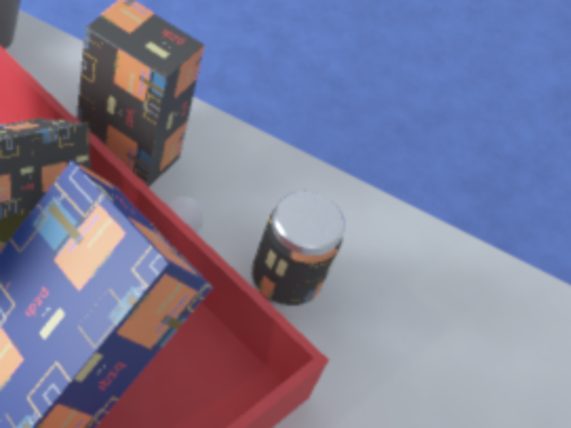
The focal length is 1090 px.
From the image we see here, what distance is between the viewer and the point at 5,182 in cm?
92.6

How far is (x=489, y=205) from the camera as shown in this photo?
2284mm

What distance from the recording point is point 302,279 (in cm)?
104.6

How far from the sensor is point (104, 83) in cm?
105.8

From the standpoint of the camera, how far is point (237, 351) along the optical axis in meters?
1.042
